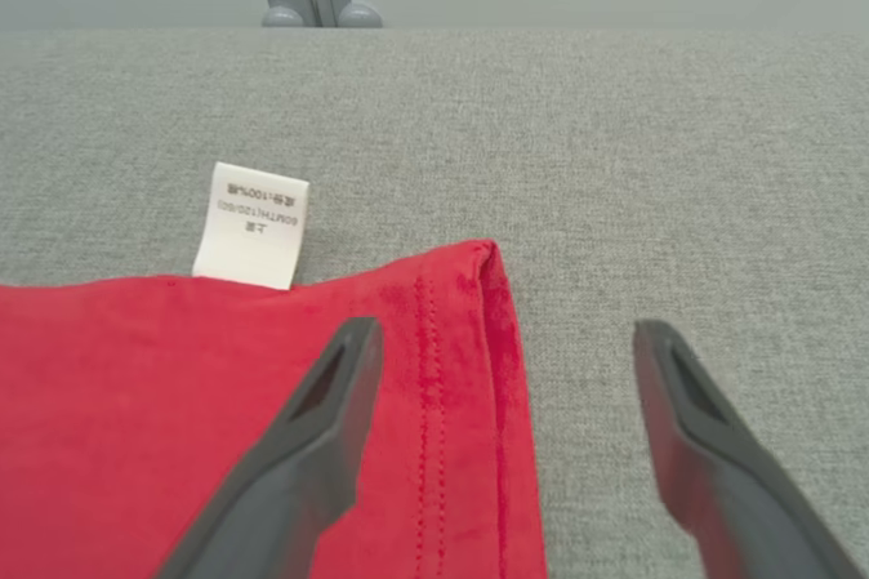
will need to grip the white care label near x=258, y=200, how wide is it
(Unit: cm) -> 2.6 cm
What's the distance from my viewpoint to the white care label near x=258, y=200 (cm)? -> 17.2 cm
